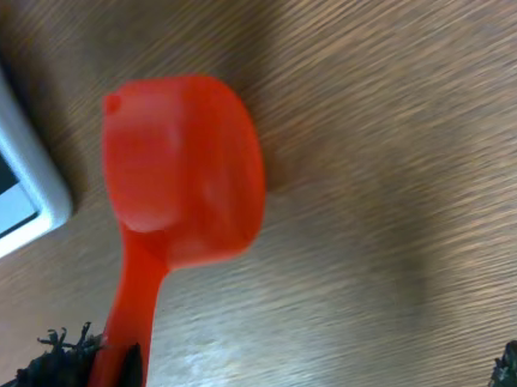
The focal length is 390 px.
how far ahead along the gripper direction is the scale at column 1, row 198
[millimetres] 97 millimetres
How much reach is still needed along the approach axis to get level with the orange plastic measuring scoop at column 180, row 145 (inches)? 1.1 inches
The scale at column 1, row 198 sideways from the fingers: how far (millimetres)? 149 millimetres to the left
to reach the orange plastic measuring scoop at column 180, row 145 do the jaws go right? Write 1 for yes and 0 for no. 0
